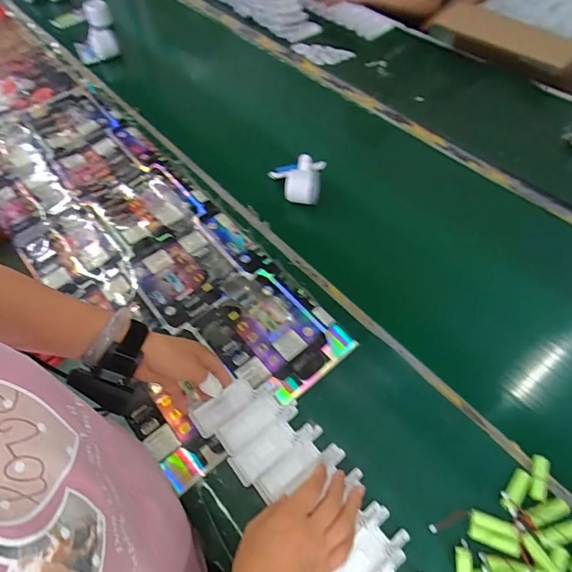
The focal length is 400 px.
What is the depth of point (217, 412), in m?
0.530
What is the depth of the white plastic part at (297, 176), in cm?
73.8
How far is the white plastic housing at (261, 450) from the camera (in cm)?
50.3
